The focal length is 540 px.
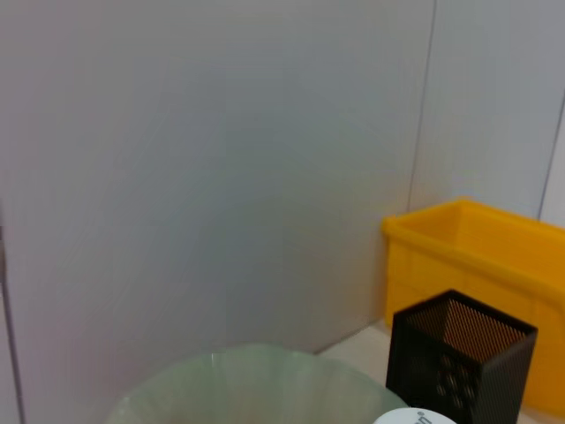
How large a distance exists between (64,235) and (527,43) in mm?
627

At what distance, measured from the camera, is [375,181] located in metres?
0.531

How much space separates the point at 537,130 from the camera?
31.50 inches

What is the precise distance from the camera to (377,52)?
1.577 ft

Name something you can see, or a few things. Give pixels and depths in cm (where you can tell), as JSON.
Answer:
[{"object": "trash can", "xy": [477, 256], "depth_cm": 47.4}, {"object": "pale wall", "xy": [221, 159], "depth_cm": 38.5}, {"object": "fruit plate", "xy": [247, 379], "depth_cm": 39.9}, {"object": "pen holder", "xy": [459, 363], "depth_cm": 35.1}, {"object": "white cap", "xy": [416, 418]}]

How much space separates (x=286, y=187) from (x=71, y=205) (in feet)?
0.588

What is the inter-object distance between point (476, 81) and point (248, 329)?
394 millimetres

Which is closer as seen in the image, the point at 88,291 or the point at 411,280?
the point at 88,291

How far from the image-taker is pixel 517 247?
1.892ft

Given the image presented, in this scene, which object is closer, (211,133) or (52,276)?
(52,276)

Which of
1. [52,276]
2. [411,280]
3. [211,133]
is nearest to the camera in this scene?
[52,276]

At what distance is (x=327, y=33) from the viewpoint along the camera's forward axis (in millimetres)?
430

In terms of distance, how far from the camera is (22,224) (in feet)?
0.983

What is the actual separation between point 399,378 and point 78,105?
0.941 ft

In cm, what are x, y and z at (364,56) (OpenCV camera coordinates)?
(7.6, -13.7, 46.9)

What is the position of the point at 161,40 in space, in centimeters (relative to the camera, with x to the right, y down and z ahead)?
(-7.0, -10.6, 32.9)

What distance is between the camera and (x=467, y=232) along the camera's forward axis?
621 mm

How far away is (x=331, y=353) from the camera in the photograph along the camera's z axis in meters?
0.537
